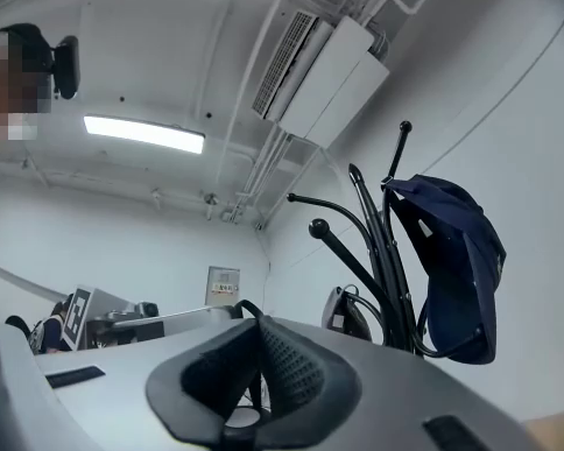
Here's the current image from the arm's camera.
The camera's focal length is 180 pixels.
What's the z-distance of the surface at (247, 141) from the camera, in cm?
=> Approx. 199.1cm
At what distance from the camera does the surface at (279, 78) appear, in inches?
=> Approx. 43.9in
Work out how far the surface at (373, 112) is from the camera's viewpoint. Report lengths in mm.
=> Approx. 1364mm
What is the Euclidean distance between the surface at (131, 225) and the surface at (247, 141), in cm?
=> Approx. 207.4cm
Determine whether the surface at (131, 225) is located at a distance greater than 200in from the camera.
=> No
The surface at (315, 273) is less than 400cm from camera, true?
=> Yes
